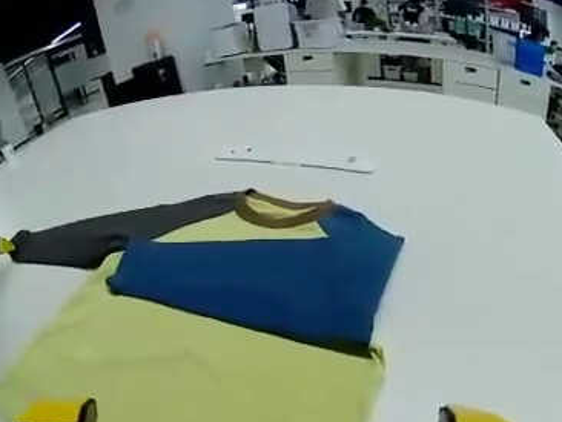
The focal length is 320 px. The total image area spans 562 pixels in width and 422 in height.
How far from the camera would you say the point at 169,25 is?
7.644 feet

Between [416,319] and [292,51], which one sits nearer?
[416,319]

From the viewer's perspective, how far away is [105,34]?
2493 millimetres

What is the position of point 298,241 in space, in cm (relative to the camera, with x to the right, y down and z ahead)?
(2.0, 3.5, 37.2)

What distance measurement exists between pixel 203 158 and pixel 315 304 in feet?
1.432

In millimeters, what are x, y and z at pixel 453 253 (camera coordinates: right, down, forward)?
(196, 43, 328)

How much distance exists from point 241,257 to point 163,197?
234 millimetres

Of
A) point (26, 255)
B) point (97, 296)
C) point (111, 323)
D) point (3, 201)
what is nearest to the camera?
point (111, 323)

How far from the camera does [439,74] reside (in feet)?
6.467

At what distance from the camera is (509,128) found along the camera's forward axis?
0.652 metres

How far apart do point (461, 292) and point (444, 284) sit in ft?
0.065

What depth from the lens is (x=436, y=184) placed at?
1.488 ft

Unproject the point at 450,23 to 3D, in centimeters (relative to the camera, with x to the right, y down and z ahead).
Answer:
(286.7, -326.7, 429.1)

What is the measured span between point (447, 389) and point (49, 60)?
6.743 m

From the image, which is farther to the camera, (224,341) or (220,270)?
(220,270)

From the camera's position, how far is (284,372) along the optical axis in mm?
237

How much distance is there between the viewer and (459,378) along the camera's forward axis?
8.19 inches

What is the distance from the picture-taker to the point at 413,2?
14.782 ft

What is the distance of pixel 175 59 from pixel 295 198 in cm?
255.3

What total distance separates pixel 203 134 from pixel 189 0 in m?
2.453

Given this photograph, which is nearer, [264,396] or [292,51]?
[264,396]

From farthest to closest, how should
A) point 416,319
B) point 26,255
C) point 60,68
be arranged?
point 60,68
point 26,255
point 416,319

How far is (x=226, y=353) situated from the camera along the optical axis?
25.8cm
